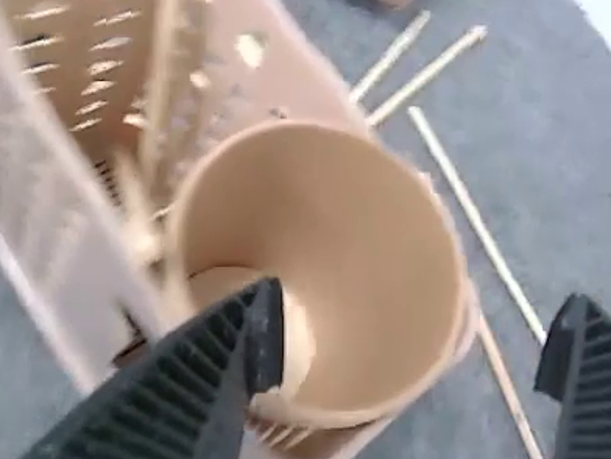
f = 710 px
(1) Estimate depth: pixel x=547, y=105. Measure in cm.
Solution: ~47.3 cm.
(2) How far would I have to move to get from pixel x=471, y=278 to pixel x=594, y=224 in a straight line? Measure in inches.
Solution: ~4.4 in.
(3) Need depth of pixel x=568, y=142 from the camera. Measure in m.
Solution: ~0.468 m.
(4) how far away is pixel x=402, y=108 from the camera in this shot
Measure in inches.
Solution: ~16.5 in.
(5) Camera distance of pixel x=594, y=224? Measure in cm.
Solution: ~45.0 cm.
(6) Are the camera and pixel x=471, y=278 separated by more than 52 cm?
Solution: No.
